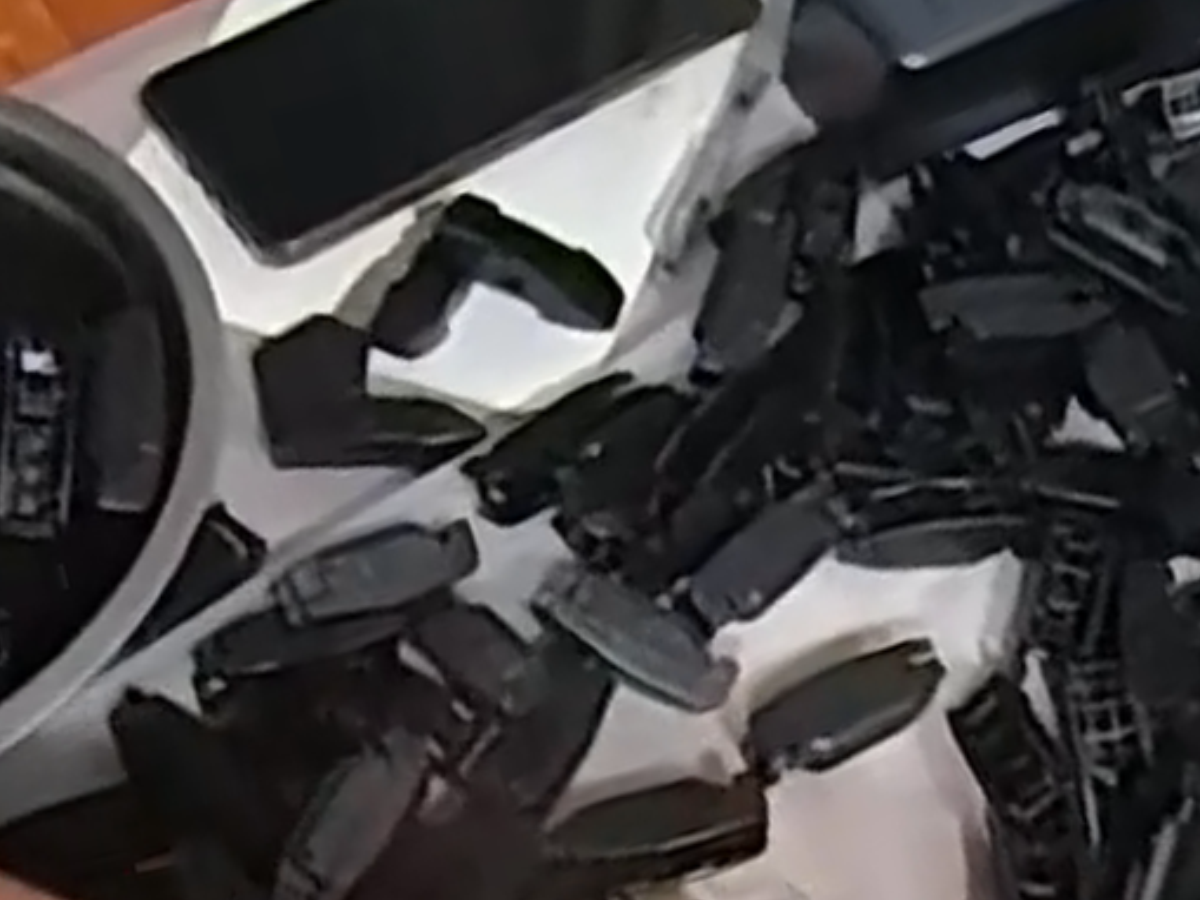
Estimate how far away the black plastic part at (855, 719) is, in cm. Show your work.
Edges: (742, 756), (941, 662)
Physical size ~ 5.1 cm
Size in pixels = sqrt((941 - 742)**2 + (756 - 662)**2) = 220 px
Focal length ~ 1870 px
Distance from the camera = focal length * physical size / size in pixels = 1870 * 5.1 / 220 = 43.4 cm
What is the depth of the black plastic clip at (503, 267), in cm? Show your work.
Edges: (367, 327), (626, 292)
Physical size ~ 6.9 cm
Size in pixels = sqrt((626 - 367)**2 + (327 - 292)**2) = 261 px
Distance from the camera = focal length * physical size / size in pixels = 1870 * 6.9 / 261 = 49.4 cm
